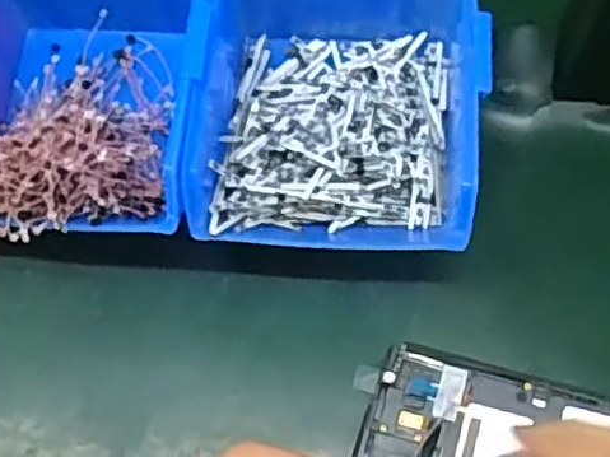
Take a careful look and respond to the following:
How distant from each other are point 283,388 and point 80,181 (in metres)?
0.131

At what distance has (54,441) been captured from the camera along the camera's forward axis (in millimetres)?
354

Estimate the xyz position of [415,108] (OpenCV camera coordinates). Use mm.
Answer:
(54, -58, 398)

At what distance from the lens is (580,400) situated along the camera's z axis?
32.4 centimetres

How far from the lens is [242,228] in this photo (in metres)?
0.362

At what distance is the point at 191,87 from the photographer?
13.75 inches

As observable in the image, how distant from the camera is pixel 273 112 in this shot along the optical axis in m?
0.402

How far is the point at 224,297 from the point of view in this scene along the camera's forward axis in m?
0.379

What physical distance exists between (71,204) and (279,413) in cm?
13.1

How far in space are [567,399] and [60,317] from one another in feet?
0.758

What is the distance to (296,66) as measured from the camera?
0.418m

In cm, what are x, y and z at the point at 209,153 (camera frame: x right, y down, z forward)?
(-4.4, -3.4, 37.7)

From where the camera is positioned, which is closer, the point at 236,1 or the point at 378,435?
the point at 378,435

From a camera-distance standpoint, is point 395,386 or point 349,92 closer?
point 395,386

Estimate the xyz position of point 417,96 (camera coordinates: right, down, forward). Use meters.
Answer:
(0.055, -0.065, 0.402)

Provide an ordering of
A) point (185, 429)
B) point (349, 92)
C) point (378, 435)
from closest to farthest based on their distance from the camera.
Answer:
point (378, 435) → point (185, 429) → point (349, 92)

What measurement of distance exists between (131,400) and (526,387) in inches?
6.85

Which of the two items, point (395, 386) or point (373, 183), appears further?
point (373, 183)

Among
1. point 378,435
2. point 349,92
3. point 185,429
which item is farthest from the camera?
point 349,92

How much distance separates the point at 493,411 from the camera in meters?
0.323

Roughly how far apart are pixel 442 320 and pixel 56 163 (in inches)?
7.39

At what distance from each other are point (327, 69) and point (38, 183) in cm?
15.4

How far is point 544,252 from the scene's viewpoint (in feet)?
1.237
